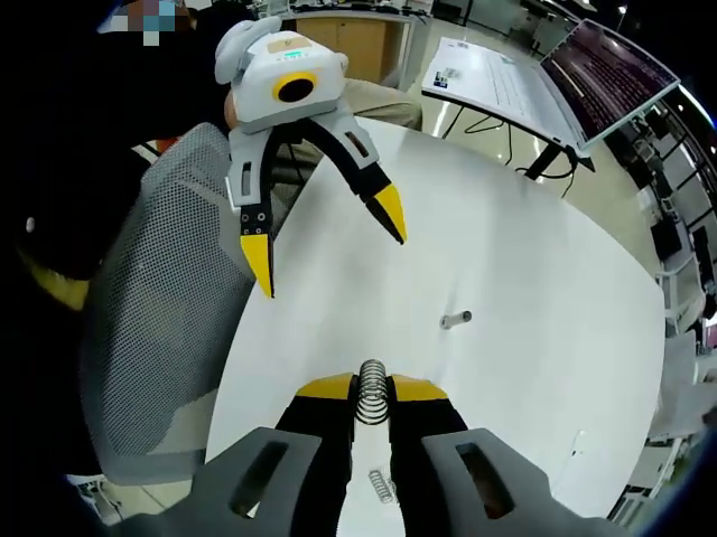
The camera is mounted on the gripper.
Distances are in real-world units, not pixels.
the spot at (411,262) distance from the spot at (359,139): 0.166 m
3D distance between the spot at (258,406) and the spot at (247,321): 0.105 m
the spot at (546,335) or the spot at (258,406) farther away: The spot at (546,335)
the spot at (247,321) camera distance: 0.258 m
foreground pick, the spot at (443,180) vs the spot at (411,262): The spot at (411,262)
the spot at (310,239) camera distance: 0.294 m
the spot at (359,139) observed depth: 0.168 m
